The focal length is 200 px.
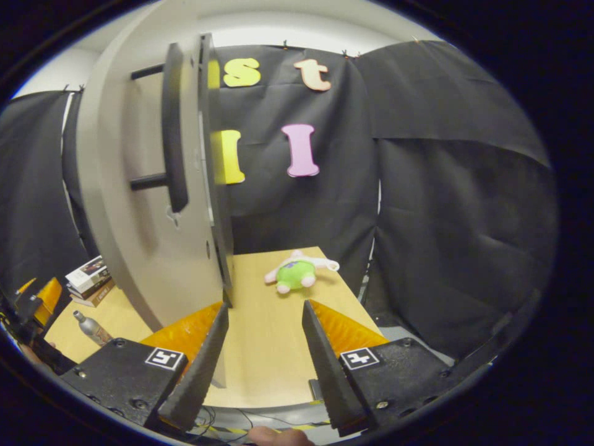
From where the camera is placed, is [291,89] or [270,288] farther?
[291,89]

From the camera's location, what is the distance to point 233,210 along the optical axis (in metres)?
0.91

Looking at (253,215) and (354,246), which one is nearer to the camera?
(253,215)

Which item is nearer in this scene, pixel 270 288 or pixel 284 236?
pixel 270 288

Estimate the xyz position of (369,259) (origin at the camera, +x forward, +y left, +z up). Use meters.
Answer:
(1.188, -0.468, -0.252)

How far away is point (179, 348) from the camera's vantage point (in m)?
0.07

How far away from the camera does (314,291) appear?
664 mm

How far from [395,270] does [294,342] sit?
0.76 metres

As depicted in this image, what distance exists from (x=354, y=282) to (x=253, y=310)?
85.7 cm

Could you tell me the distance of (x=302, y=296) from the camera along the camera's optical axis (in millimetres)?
642

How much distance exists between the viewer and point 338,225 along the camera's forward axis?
108.2cm

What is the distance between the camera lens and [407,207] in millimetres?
857

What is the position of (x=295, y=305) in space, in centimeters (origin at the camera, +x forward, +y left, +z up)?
(60.0, -0.4, -30.1)

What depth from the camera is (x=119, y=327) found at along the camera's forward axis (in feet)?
1.31

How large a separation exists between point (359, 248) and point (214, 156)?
0.99 m

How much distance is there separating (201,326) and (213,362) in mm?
28

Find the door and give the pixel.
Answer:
(155,204)

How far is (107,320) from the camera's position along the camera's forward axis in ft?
1.33
